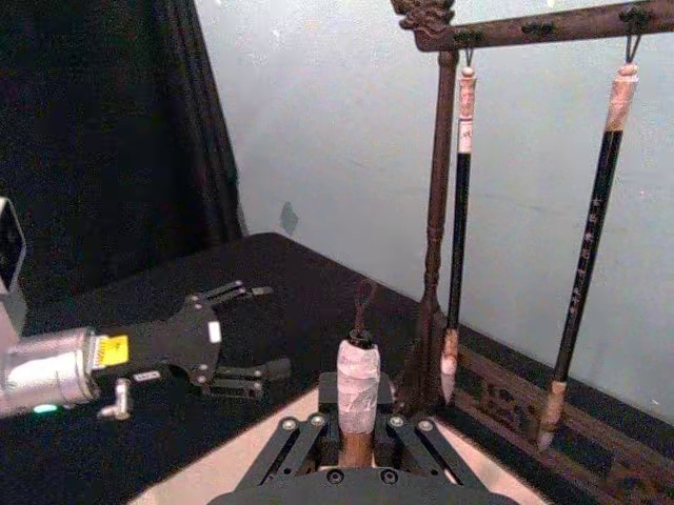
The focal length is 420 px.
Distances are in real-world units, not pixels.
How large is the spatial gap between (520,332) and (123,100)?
782 millimetres

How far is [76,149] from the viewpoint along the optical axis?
2.447 feet

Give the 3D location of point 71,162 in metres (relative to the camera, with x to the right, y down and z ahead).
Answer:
(-0.479, -0.164, 0.746)

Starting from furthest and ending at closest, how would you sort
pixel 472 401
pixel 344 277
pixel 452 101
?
1. pixel 344 277
2. pixel 472 401
3. pixel 452 101

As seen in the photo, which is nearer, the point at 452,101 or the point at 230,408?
the point at 452,101

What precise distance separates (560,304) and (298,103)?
18.63 inches

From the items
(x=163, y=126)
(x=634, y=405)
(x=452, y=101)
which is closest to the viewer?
(x=452, y=101)

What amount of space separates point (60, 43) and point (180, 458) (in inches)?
27.58

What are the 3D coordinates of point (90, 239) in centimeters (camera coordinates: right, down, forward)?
(-47.5, -2.6, 80.0)

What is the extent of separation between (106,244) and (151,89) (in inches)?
12.53

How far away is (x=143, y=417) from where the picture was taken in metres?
0.440

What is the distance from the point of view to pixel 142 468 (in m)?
0.383

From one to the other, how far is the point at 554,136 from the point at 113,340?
418 mm

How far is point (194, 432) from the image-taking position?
0.415 metres

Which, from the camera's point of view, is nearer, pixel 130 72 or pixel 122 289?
pixel 122 289

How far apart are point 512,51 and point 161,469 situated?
50.4 centimetres

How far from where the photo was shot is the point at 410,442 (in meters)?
0.124

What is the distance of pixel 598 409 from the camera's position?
1.323ft

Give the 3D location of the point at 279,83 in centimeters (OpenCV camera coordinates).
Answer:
(-9.1, -27.8, 67.8)

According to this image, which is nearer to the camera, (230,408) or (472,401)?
(472,401)

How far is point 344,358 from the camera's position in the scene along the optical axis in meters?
0.130

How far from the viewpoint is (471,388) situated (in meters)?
0.418

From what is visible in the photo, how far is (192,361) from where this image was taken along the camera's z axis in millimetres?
317
